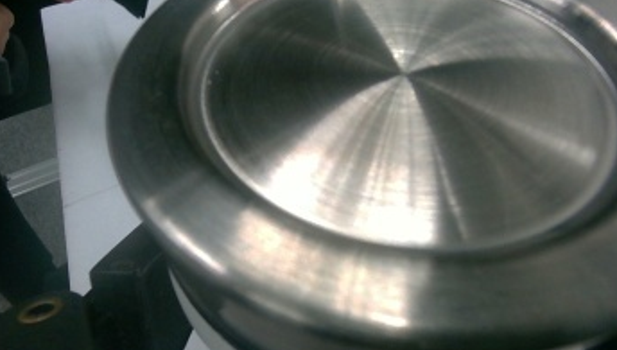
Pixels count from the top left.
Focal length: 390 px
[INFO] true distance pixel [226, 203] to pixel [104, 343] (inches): 1.5
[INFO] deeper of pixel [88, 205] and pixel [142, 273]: pixel [88, 205]
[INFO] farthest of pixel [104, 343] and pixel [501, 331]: pixel [104, 343]
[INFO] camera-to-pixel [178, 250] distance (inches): 2.4
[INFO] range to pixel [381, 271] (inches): 2.2
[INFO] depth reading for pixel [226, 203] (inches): 2.6
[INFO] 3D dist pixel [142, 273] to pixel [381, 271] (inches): 1.8
